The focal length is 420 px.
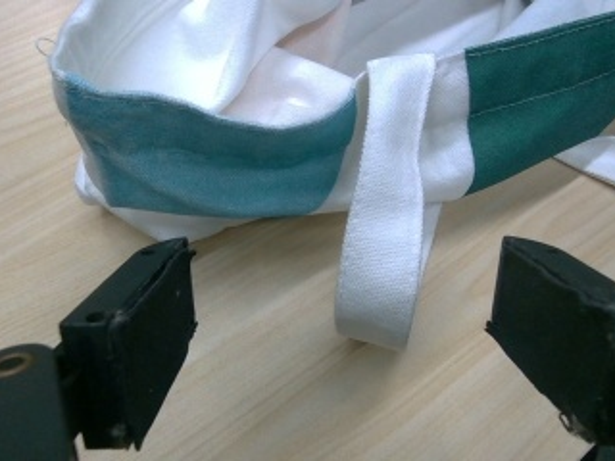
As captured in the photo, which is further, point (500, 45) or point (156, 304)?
point (500, 45)

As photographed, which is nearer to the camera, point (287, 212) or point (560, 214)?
point (287, 212)

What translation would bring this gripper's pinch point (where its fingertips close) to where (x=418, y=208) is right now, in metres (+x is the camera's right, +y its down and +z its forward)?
(0.022, -0.014, 0.010)

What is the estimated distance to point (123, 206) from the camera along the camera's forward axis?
0.495 ft

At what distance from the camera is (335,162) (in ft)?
0.49

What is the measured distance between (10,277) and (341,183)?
141 millimetres

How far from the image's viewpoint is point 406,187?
124 mm

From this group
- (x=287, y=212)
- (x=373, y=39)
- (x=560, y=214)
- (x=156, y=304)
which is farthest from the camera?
(x=373, y=39)

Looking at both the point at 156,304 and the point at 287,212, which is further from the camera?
the point at 287,212

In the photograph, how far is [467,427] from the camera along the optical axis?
149mm

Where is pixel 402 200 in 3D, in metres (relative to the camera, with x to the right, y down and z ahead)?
(0.028, -0.009, 0.123)

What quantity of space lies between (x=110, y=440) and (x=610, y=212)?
21.9 centimetres

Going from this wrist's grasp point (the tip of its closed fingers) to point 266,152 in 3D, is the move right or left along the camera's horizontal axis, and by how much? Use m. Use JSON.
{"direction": "left", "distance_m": 0.024}

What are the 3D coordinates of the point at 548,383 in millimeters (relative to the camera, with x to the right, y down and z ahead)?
(45, 29, 78)

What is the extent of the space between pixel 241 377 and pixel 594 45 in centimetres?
18.0

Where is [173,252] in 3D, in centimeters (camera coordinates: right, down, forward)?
(-2.9, 0.5, 9.2)

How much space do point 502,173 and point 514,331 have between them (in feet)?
0.33

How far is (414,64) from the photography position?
13.6 cm

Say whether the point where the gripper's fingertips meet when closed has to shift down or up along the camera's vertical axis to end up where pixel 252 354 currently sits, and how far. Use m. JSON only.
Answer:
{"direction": "down", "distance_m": 0.040}

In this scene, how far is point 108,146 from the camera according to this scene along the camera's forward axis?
12.6cm

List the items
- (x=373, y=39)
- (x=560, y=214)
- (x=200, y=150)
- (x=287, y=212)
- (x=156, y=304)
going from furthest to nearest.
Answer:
(x=373, y=39)
(x=560, y=214)
(x=287, y=212)
(x=200, y=150)
(x=156, y=304)

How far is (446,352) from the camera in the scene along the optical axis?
0.531 ft

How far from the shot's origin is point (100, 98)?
11.2 centimetres

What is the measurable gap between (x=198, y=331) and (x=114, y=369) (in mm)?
100

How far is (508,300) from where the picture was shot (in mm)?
89

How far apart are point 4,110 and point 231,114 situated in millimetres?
134

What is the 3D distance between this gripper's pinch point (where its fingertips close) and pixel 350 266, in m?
0.008
